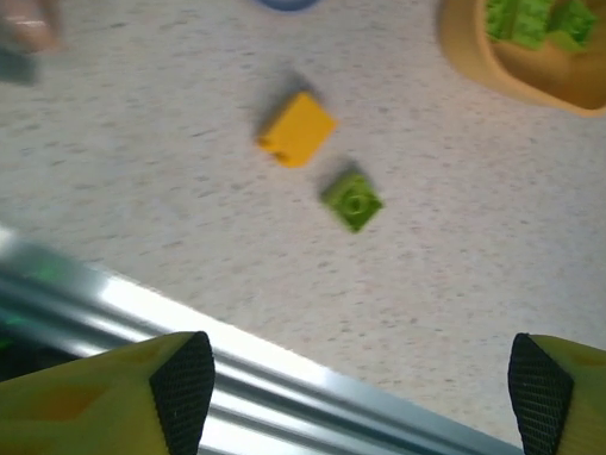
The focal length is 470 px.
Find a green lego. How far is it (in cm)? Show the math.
Position in the image: (350, 198)
Endpoints: (336, 182), (371, 217)
Apparent size = √((371 − 336)² + (217 − 182)²) = 49 px
Physical size ≈ 3.6 cm
Distance from the camera = focal length × physical size / apparent size = 470 × 3.6 / 49 = 34.5 cm
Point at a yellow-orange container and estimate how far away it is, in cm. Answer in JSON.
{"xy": [586, 85], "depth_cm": 39.5}
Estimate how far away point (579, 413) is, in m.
0.07
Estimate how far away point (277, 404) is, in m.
0.35
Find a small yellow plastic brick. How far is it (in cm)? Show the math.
Position in the image: (300, 130)
Endpoints: (279, 115), (317, 148)
Apparent size = √((317 − 279)² + (148 − 115)²) = 50 px
Physical size ≈ 3.2 cm
Distance from the camera = focal length × physical size / apparent size = 470 × 3.2 / 50 = 30.1 cm
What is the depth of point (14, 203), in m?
0.26
